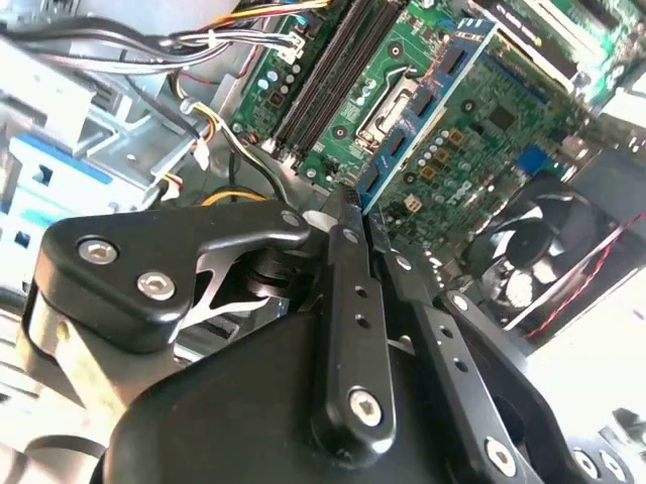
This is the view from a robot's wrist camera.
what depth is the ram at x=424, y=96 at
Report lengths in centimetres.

15.5 centimetres or so.

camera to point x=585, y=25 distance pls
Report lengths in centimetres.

Its depth is about 28.8 centimetres.

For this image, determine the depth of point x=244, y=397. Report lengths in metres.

That's 0.066 metres.

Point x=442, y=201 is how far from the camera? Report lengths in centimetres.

That's 35.6 centimetres.

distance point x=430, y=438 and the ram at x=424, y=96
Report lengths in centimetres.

Best guess: 12.5 centimetres.

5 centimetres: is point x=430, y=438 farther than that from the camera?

Yes

